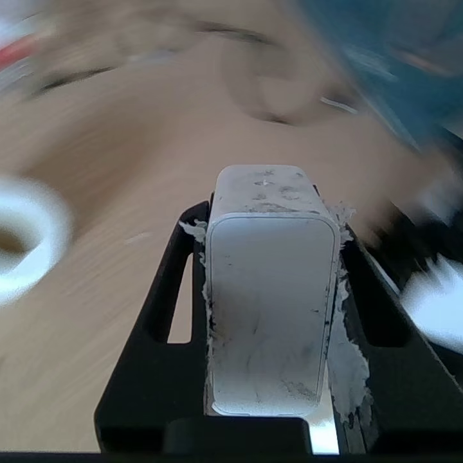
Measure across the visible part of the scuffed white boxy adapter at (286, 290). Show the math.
Real size ≈ 3.3 cm
Opposite edges: (206, 289), (335, 292)
Size in pixels = sqrt((335 - 206)^2 + (292 - 289)^2) = 129 px
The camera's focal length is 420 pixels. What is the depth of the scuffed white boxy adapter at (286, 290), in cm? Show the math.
Depth = focal length * real size / size in pixels = 420 * 3.3 / 129 = 10.7 cm
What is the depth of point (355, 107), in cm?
66.7
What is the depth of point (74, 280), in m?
0.412
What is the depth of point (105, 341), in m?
0.413
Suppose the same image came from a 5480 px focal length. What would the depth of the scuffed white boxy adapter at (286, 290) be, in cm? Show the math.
Depth = focal length * real size / size in pixels = 5480 * 3.3 / 129 = 140.2 cm
